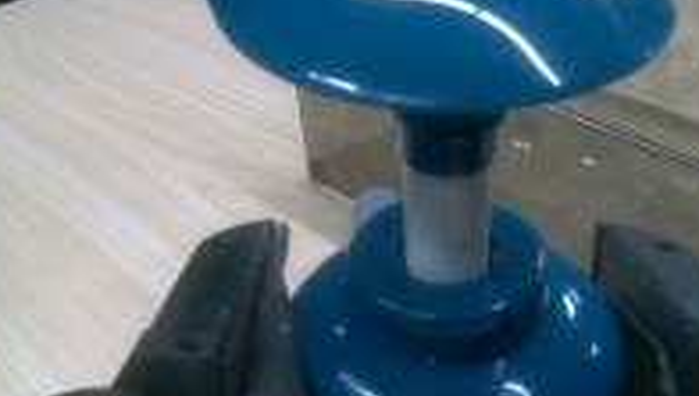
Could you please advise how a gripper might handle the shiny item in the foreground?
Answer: Close the jaws gently and evenly around its lower body, as the smooth surface could slip.
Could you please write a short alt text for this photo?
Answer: A glossy blue object with a wide rounded top on a pale stem sits between two dark gripper jaws.
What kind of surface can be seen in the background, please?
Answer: It is a light surface with a wood-grain pattern.
Is the spot at (x=73, y=351) nearer than 10 centimetres to the camera or not? (yes/no)
Answer: No
